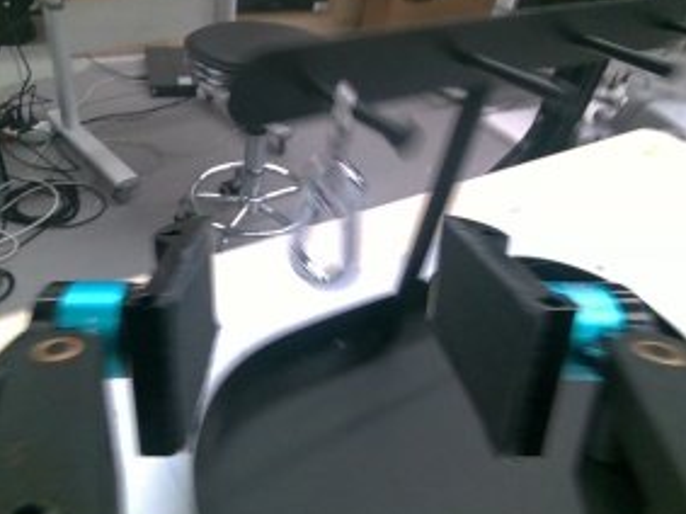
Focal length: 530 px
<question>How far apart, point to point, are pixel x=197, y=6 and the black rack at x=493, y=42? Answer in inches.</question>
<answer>66.5 in</answer>
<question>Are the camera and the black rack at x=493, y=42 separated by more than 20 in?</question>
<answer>no</answer>
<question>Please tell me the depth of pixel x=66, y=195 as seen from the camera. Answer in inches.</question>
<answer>54.5 in</answer>
